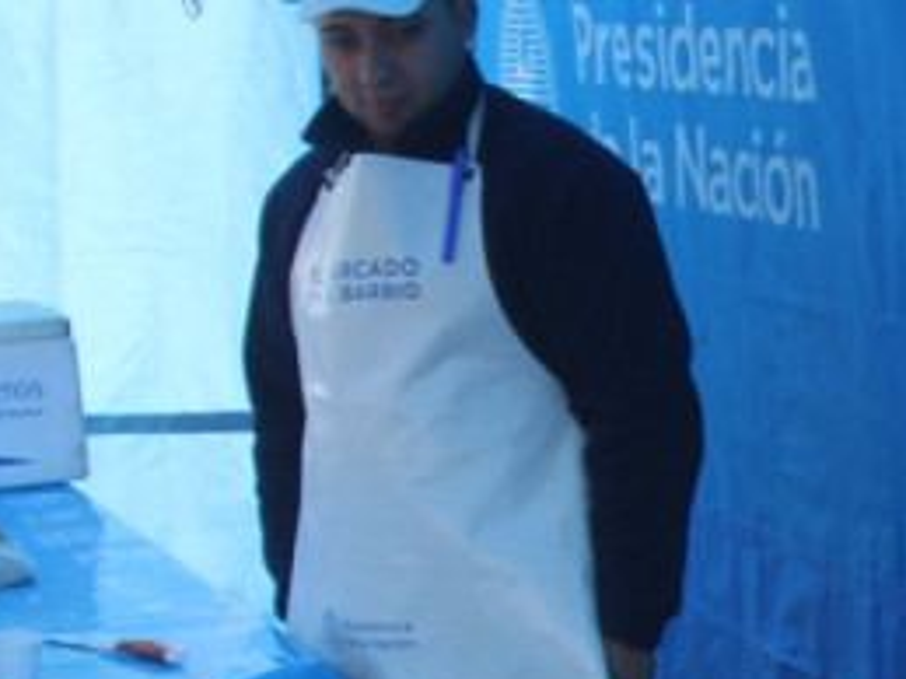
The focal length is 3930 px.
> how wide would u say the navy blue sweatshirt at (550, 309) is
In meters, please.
0.52 metres
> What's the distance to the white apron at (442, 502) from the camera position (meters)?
3.51 metres
